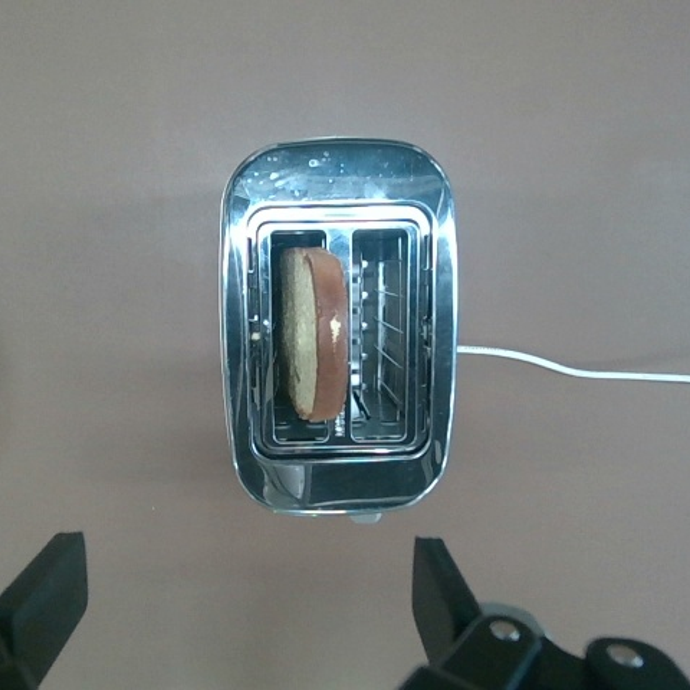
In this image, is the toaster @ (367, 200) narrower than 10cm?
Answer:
no
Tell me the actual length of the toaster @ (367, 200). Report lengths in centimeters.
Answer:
24.5
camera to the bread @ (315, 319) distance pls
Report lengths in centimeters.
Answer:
31.0
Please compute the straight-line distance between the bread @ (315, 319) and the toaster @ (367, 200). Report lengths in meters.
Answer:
0.092
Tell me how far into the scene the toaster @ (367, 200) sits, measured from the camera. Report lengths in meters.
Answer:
0.349
